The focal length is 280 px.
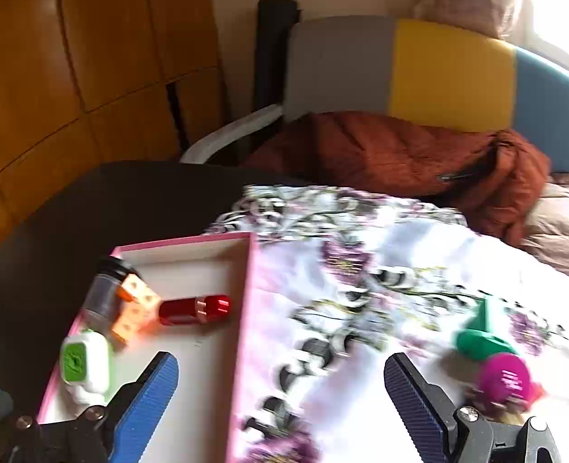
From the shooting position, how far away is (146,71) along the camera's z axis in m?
0.899

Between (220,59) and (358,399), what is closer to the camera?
(358,399)

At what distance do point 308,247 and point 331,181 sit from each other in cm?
30.3

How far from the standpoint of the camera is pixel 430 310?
23.7cm

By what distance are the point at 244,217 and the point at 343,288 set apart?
0.561 feet

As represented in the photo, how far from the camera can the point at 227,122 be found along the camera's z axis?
4.595 ft

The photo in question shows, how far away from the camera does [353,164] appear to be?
0.563 m

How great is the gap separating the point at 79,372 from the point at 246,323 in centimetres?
15.4

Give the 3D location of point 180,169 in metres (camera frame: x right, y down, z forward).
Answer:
(-0.217, -0.136, 0.554)

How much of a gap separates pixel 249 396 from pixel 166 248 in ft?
0.659

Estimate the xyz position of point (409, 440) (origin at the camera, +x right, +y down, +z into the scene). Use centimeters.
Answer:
(9.5, 14.9, 14.8)

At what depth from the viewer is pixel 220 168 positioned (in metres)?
0.524

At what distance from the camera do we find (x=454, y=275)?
10.65 inches

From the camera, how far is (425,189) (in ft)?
1.659

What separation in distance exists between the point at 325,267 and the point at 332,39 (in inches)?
32.75

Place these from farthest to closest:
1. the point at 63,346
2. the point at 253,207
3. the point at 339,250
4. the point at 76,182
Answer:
the point at 76,182 > the point at 253,207 > the point at 339,250 > the point at 63,346

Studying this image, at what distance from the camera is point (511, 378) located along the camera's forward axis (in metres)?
0.142

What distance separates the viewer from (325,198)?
374 millimetres

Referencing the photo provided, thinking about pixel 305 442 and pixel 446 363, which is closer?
pixel 305 442

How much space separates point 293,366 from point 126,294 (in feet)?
0.576

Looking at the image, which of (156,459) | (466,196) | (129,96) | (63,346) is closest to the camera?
(156,459)

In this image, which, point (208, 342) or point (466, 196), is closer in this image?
point (208, 342)

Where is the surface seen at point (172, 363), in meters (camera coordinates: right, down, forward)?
(-0.047, 0.053, 0.100)
